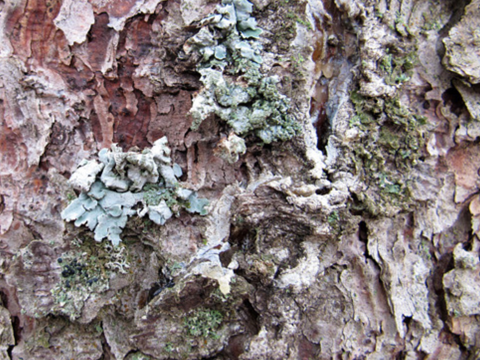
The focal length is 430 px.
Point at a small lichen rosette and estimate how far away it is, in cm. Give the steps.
Position in the image: (237, 76)
Edge pixels: (216, 8), (266, 143)
Apparent size = sqrt((266 - 216)^2 + (143 - 8)^2) = 144 px
Actual size: about 5.0 cm
Distance = focal length * actual size / apparent size = 430 * 5.0 / 144 = 14.9 cm
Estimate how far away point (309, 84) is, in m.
0.157
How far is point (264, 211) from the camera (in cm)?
15.1
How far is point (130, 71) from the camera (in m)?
0.157
